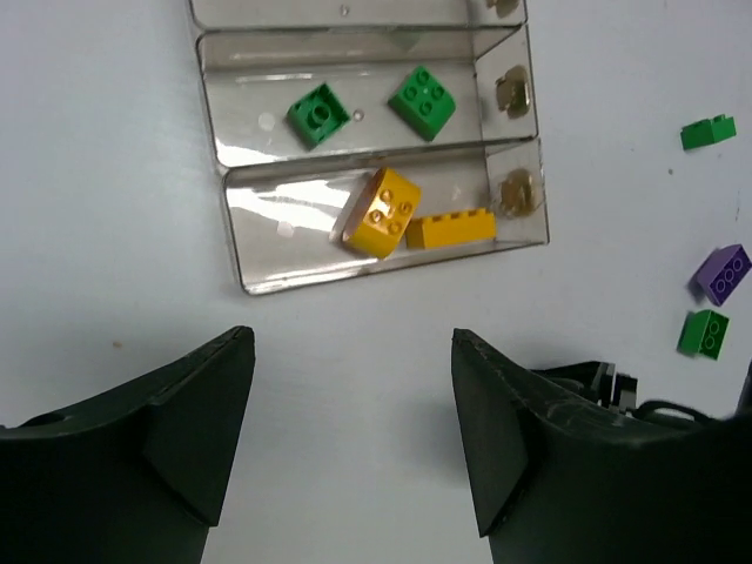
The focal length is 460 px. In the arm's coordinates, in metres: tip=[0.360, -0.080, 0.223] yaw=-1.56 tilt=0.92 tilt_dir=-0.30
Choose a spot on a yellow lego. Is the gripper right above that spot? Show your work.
Yellow lego: at (380, 217)
Going straight down, the gripper lands at: (260, 301)
Error right in the image ≈ 0.077 m
Error up in the image ≈ 0.059 m
Image right, in the arm's axes = (cos(yaw), sin(yaw)) = (cos(-1.56), sin(-1.56)) = (0.011, -1.000)
Image up, in the arm's axes = (-sin(yaw), cos(yaw)) = (1.000, 0.011)
Move = error right × image right + error up × image up = 0.077 × (0.011, -1.000) + 0.059 × (1.000, 0.011) = (0.060, -0.076) m
New position = tip + move = (0.360, -0.080) + (0.060, -0.076) = (0.420, -0.156) m
Length of the move = √(0.060² + (-0.076)²) = 0.097 m
Lined up (within 0.02 m)? 0.097 ≥ 0.02, so no
